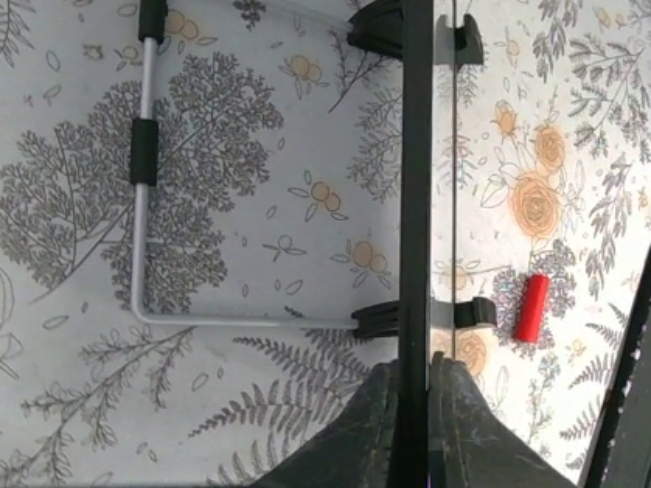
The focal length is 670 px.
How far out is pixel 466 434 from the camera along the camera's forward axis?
0.09 m

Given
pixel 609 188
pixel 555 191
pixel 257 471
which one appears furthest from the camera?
pixel 609 188

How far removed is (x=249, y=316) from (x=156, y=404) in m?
0.05

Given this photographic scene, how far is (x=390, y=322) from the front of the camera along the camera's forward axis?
32.2 cm

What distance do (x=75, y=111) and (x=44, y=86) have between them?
0.044ft

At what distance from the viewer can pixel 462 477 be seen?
77 millimetres

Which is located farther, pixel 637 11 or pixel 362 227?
pixel 637 11

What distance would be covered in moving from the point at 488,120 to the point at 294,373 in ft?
0.62

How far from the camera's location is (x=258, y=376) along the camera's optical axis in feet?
0.98

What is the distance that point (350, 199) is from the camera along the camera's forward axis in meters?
0.33

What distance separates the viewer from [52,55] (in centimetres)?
28.1

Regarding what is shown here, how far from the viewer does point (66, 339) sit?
0.27m

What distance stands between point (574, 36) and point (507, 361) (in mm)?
225

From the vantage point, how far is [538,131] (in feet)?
1.33

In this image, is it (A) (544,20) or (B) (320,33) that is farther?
(A) (544,20)

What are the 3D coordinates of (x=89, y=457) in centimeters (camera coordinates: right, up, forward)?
(-8.8, -8.1, 26.4)

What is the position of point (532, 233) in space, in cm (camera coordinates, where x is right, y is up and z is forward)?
(12.5, 0.6, 39.1)

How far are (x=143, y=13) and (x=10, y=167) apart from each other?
0.274ft

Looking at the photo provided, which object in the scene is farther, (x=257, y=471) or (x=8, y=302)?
(x=257, y=471)

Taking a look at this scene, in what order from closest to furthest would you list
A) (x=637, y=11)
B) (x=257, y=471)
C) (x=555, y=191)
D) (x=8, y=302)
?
(x=8, y=302) < (x=257, y=471) < (x=555, y=191) < (x=637, y=11)

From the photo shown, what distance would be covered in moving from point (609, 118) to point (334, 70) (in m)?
0.21

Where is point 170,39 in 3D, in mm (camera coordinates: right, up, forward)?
(-64, 86, 304)

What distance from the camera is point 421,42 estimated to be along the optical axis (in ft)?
0.42
